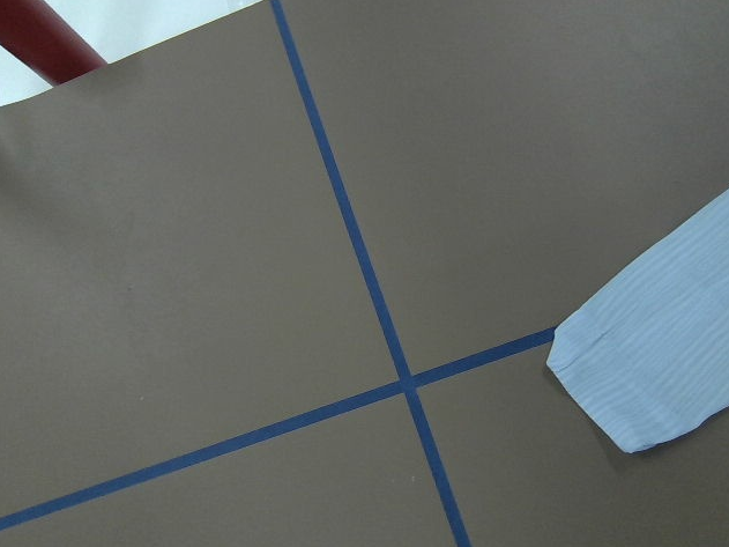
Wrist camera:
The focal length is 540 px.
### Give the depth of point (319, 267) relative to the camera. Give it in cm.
Its depth is about 46.4 centimetres.

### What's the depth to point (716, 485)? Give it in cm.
I'd say 36.8 centimetres.

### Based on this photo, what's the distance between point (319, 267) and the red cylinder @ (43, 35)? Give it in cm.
It's about 37.3 centimetres.

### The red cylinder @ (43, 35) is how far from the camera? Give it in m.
0.536 metres or so.

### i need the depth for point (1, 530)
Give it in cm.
That's 46.2 centimetres.

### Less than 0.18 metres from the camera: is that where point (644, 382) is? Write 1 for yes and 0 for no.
0

